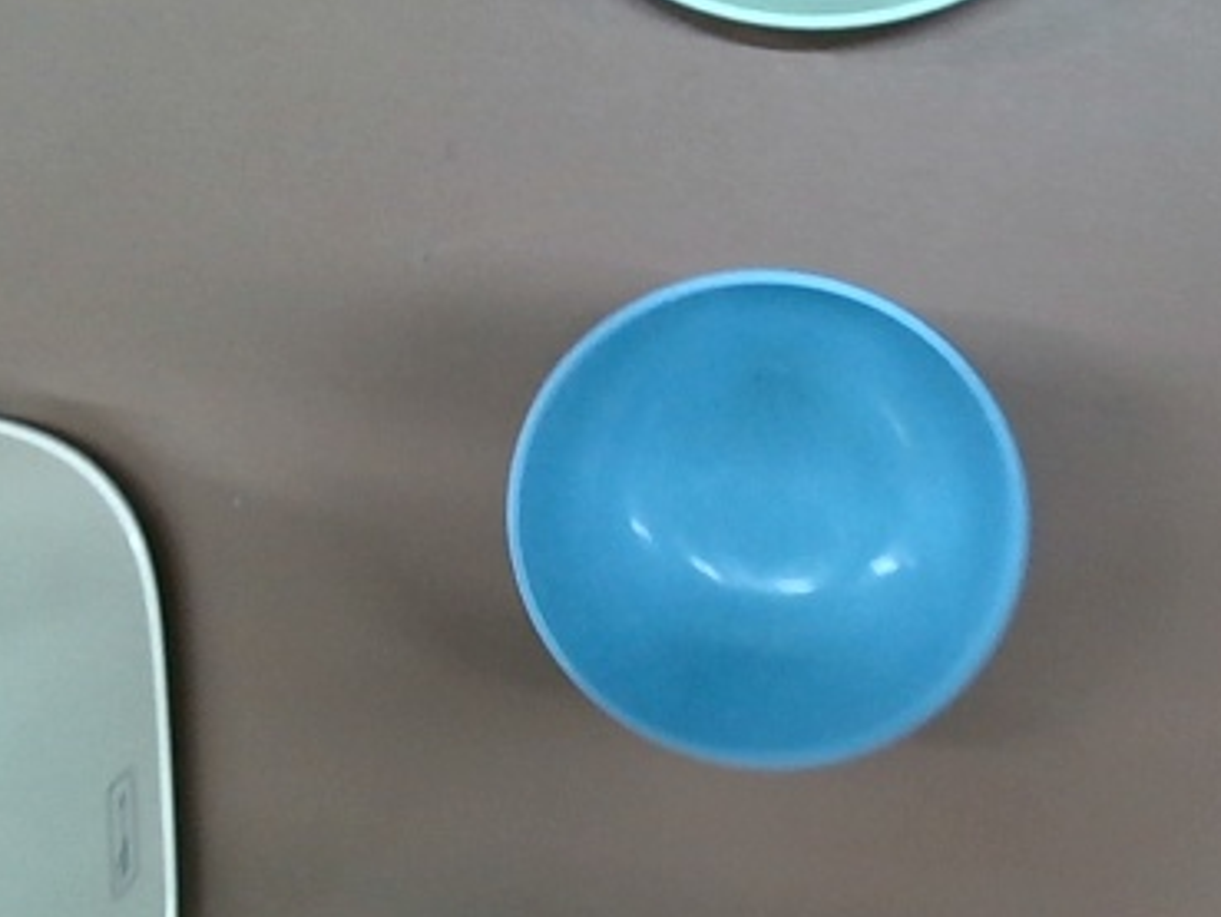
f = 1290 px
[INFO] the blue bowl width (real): 5.3 in
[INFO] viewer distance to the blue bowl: 15.0 in
